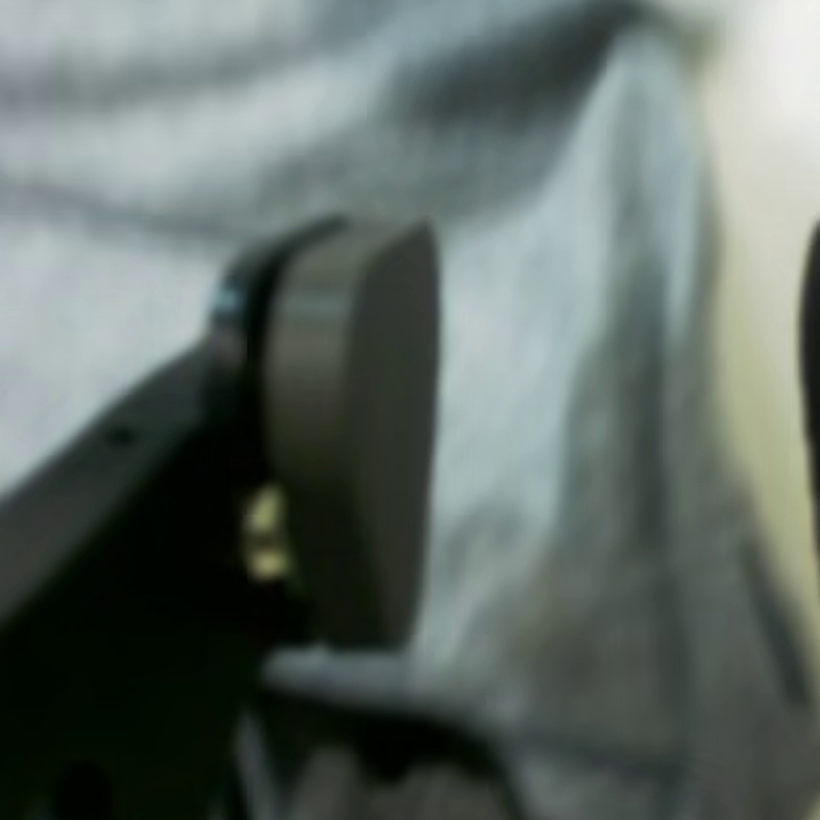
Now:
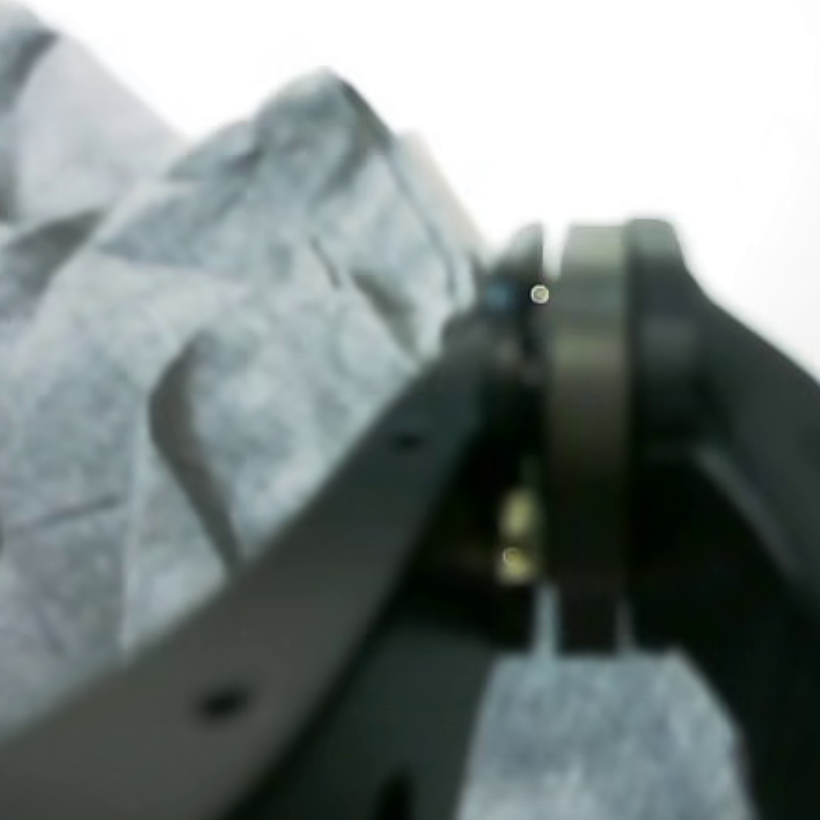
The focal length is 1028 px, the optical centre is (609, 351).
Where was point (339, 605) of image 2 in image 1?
on the gripper
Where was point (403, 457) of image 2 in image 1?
on the gripper
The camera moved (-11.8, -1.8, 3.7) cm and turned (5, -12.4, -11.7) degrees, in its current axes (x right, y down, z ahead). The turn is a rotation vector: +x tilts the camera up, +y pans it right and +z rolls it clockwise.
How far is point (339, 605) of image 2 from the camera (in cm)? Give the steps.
Match in image 1: it moves with the camera, so can't triangulate
Depth ~ 6.6 cm
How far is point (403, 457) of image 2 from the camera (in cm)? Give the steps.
Match in image 1: it moves with the camera, so can't triangulate
Depth ~ 8.3 cm
